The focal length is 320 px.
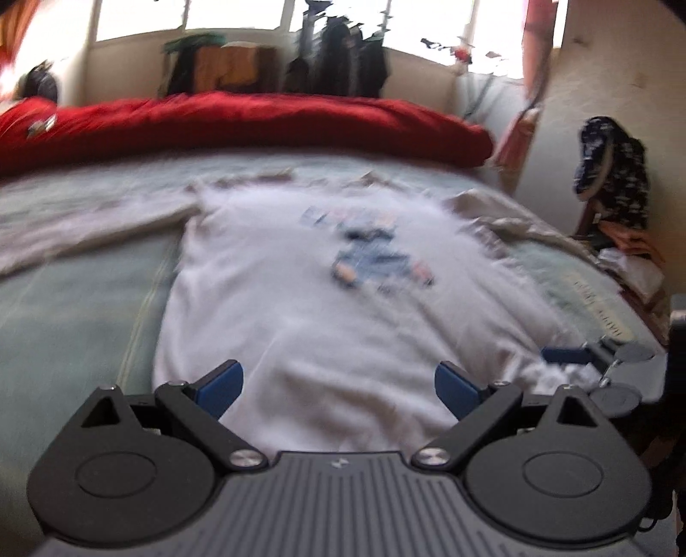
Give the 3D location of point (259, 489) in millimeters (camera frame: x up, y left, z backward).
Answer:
(-39, 16, -51)

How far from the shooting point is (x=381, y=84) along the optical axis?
6.053ft

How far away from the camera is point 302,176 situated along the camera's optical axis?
53.9 centimetres

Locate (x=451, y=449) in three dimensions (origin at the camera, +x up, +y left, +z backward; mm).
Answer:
(-38, -26, -64)

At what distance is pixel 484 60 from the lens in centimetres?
187.0

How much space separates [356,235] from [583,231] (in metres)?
1.17

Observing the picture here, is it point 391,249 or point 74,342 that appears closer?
point 74,342

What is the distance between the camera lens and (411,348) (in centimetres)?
23.6

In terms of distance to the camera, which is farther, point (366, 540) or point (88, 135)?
point (88, 135)

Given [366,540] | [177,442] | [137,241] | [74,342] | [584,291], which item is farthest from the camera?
[584,291]

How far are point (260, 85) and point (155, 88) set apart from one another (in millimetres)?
950

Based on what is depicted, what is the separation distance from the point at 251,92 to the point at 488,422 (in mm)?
1938

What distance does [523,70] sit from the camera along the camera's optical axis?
1.39 metres

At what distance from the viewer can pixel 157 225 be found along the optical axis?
313 mm

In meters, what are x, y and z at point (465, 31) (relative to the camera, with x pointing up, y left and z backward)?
(2.306, -1.128, -1.997)

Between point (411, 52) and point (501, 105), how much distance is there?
864 mm

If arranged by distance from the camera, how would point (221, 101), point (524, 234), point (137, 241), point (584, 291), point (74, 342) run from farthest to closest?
point (221, 101)
point (524, 234)
point (584, 291)
point (137, 241)
point (74, 342)

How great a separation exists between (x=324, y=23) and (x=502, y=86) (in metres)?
1.38

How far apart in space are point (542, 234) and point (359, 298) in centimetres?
44.8

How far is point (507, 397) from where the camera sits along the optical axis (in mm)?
84

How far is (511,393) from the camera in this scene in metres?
0.09

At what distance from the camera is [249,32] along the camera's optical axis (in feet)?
5.59

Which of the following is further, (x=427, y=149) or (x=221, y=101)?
(x=427, y=149)
